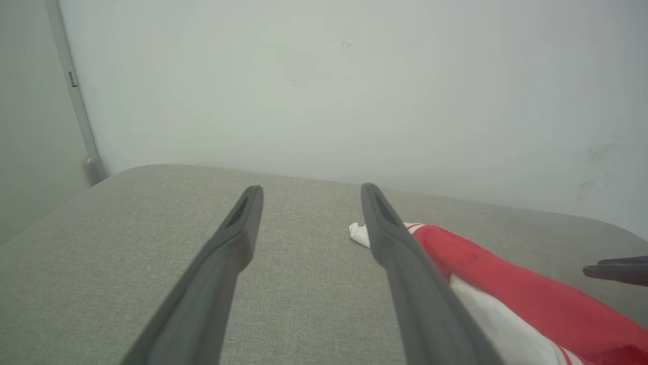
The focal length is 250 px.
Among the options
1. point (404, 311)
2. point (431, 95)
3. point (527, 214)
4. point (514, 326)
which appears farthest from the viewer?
point (431, 95)

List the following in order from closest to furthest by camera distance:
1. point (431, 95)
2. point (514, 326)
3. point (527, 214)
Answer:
point (514, 326), point (527, 214), point (431, 95)

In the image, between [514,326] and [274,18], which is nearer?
[514,326]

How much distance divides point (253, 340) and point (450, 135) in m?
0.62

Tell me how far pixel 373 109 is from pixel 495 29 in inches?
12.03

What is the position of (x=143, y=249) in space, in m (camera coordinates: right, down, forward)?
(-0.205, 0.086, 0.279)

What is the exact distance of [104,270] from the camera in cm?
24.9

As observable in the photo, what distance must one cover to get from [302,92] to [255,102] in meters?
0.12

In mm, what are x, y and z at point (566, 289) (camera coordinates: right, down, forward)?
(202, 96, 194)

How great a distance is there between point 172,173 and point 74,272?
0.23m

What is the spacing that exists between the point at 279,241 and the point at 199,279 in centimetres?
25.8

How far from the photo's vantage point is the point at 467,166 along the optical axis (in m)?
0.66

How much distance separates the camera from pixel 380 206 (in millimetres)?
90

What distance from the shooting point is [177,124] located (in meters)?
0.64

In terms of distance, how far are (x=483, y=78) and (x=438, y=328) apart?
670 mm

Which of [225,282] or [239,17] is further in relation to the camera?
[239,17]

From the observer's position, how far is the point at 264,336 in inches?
8.43

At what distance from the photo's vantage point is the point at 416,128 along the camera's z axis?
621 mm

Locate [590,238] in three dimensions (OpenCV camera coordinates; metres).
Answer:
(0.495, 0.118, 0.431)

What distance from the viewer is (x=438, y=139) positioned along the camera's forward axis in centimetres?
63.2

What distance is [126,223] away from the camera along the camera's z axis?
315 mm

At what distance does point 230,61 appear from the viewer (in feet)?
1.86

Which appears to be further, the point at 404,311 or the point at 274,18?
the point at 274,18
